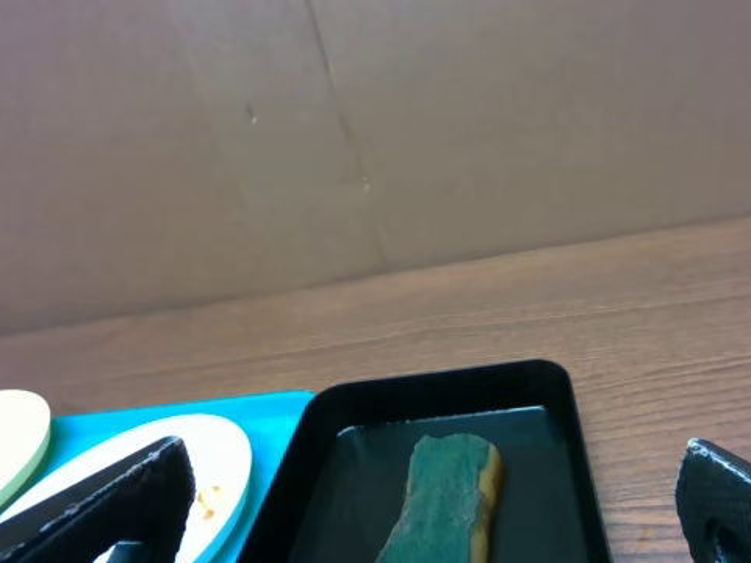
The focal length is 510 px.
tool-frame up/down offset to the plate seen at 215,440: 20.3 centimetres down.
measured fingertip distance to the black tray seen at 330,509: 26.1 centimetres.
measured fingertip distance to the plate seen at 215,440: 34.9 centimetres.
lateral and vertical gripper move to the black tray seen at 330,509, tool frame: 6.5 centimetres to the left, then 19.5 centimetres down.
